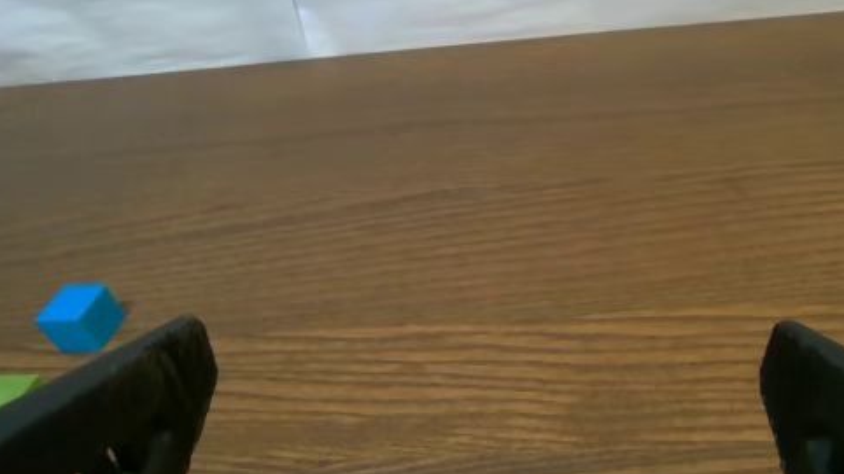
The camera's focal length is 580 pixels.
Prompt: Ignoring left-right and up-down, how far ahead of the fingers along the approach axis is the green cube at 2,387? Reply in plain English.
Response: 4.5 inches in the pointing direction.

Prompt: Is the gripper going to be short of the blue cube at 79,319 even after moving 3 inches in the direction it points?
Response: yes

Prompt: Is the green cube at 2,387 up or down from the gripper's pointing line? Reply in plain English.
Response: Shift down.

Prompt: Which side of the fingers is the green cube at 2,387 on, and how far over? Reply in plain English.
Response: Just about 9.2 inches left.

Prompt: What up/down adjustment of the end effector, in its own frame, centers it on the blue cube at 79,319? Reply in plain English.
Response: Move the gripper 5.7 inches down.

